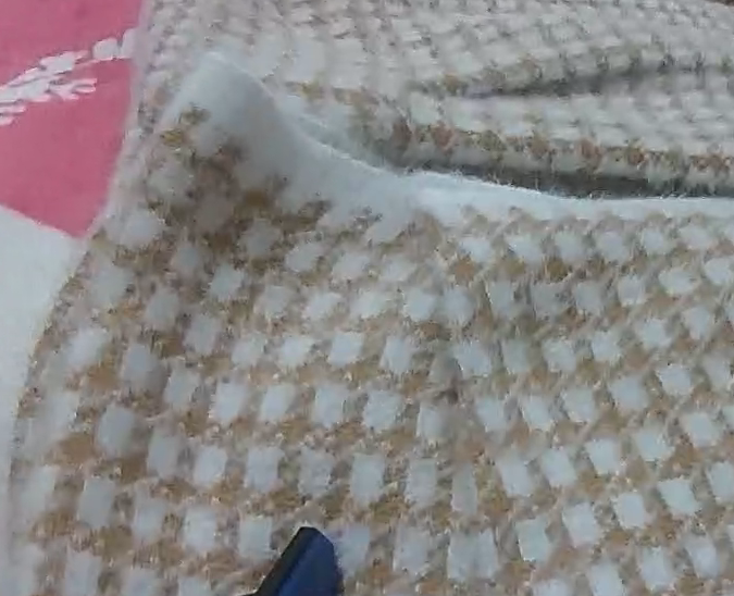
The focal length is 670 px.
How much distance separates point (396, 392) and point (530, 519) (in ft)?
0.123

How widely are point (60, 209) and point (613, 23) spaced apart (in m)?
0.201

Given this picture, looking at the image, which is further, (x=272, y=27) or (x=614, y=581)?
(x=272, y=27)

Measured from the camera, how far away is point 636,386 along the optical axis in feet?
0.459

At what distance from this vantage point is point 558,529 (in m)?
0.121

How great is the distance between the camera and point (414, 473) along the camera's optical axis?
0.128 metres

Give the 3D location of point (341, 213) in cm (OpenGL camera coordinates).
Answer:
(-0.7, 2.1, -16.6)

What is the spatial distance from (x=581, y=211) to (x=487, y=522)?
8.8 cm

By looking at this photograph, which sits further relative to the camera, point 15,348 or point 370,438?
point 15,348

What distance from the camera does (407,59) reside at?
21.5 cm

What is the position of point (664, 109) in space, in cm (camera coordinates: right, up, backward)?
(9.5, 6.5, -20.1)

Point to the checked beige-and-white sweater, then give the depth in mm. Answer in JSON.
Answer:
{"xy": [542, 381], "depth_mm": 141}

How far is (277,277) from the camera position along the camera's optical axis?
0.150m

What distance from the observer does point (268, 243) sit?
6.19 inches

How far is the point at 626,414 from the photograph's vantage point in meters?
0.136

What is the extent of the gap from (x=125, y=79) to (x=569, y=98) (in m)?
0.173

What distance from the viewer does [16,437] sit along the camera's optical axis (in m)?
0.127

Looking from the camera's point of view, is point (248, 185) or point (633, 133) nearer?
point (248, 185)
